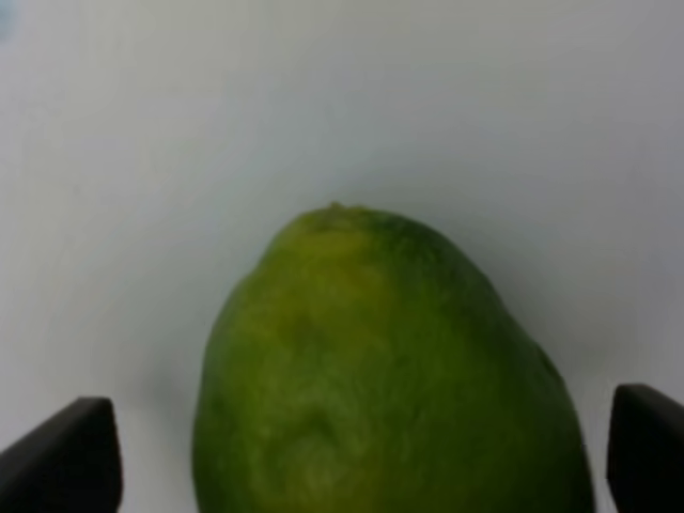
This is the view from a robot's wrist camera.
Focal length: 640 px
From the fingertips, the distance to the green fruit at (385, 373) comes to 39mm.
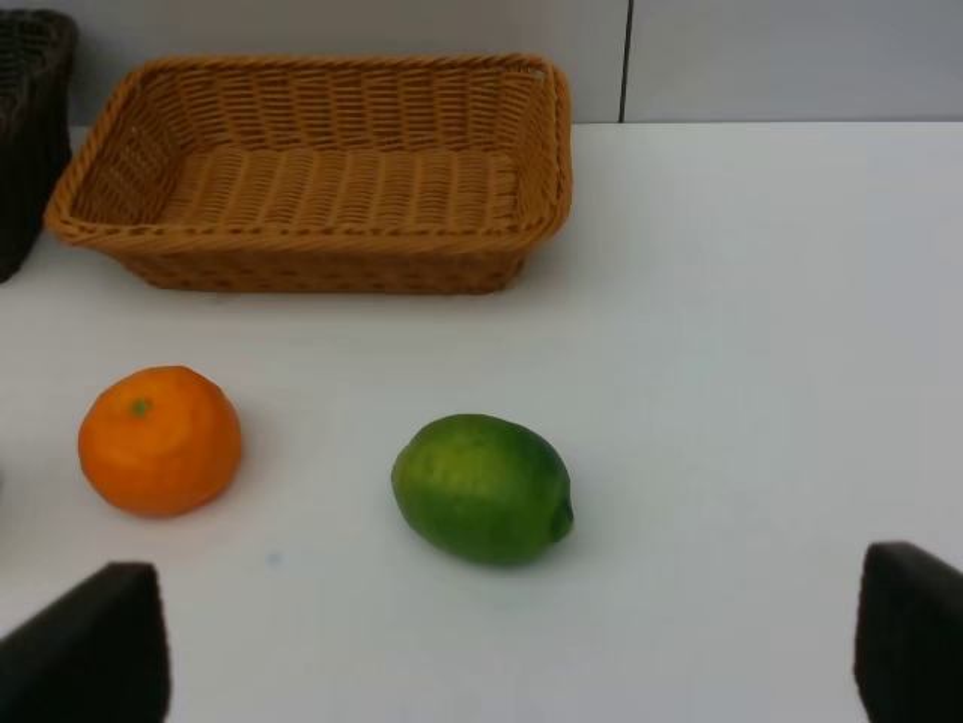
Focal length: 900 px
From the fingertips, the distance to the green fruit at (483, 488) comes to 266mm.
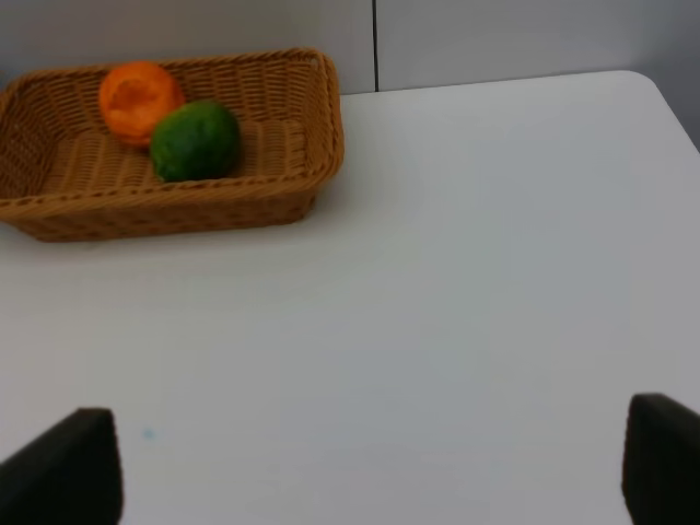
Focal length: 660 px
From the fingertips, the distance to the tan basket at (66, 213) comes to 425mm.
